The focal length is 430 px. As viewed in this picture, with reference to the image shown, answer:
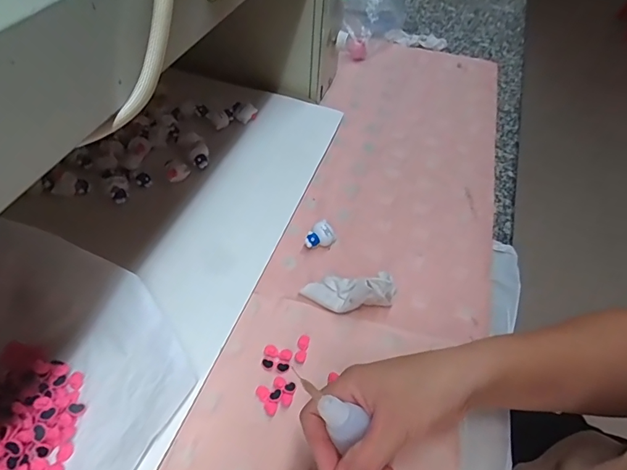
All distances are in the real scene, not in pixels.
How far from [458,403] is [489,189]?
1.061 ft

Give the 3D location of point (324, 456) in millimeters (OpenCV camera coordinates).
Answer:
(8, 146, 281)

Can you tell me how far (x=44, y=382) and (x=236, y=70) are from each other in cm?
47.5

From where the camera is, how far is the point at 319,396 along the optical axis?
0.915 feet

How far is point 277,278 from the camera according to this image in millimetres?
422

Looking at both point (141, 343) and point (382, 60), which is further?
point (382, 60)

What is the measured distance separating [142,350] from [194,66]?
0.46 meters

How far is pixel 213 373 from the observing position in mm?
353

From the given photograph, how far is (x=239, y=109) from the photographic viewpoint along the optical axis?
552 mm

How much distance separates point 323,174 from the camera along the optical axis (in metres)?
0.53

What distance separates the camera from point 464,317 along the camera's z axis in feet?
1.33

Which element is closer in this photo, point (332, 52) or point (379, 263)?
point (379, 263)

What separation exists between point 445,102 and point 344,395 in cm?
49.8

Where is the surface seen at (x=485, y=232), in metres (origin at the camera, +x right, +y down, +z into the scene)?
(0.196, -0.003, 0.481)

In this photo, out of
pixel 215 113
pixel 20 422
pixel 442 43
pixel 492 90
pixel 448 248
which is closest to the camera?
pixel 20 422

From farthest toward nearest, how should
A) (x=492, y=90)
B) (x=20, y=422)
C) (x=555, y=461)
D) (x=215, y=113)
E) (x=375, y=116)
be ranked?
1. (x=492, y=90)
2. (x=375, y=116)
3. (x=215, y=113)
4. (x=555, y=461)
5. (x=20, y=422)

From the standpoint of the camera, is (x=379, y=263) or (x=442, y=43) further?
(x=442, y=43)

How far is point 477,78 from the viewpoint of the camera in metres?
0.70

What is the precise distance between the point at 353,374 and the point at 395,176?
299 mm

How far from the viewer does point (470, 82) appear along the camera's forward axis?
69.5cm

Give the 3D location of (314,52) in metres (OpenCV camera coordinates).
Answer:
(0.002, -0.238, 0.557)

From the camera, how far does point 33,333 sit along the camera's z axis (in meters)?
0.35

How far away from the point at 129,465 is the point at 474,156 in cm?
51.2
